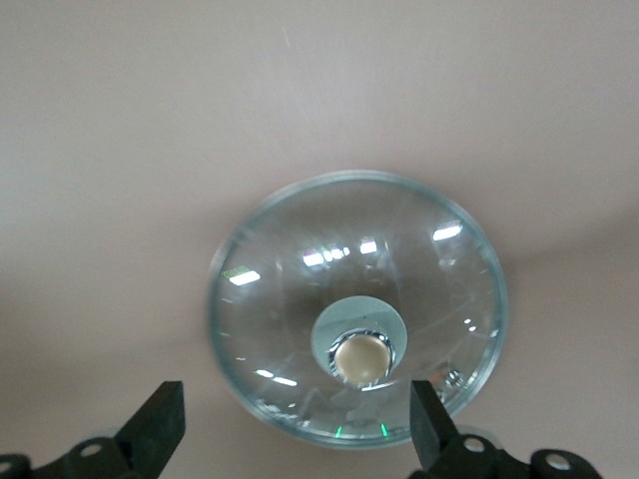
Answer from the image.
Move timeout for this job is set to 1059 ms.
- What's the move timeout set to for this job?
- The move timeout is 1059 ms.
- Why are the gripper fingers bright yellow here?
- They're black, not yellow.
- fingertips to the lid @ <300, 299> under 30cm?
- Yes
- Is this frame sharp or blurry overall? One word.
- Blurry
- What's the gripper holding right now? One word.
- Nothing
